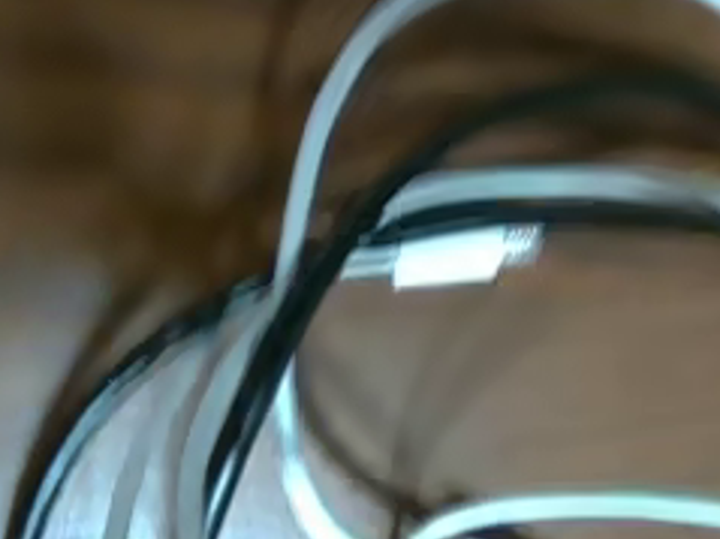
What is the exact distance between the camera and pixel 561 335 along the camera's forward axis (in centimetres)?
16.2

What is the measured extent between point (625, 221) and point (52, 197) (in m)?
0.09

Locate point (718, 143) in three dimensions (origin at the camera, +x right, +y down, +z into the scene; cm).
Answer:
(6.1, -2.2, 16.2)

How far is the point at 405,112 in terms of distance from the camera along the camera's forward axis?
0.15 m

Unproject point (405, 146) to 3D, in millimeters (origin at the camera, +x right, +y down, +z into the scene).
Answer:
(7, -19, 152)

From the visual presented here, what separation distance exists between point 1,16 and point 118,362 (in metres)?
0.05

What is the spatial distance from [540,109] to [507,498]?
6.5 cm

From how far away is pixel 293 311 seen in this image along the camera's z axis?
142 mm

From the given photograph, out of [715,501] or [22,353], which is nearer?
[22,353]

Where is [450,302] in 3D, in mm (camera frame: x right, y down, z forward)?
(15, 5, 158)

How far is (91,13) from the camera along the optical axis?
0.14 m

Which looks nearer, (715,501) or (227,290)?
(227,290)

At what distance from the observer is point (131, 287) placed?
0.15 meters

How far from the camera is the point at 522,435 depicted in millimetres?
164

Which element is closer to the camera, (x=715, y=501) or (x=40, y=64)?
(x=40, y=64)

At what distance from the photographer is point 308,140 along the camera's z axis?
144mm

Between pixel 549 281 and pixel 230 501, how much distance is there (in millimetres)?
62

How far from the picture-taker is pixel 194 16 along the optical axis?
0.14m

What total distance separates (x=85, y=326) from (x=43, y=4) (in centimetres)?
4.4

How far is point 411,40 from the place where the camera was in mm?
150

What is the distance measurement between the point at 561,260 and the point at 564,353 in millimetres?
16
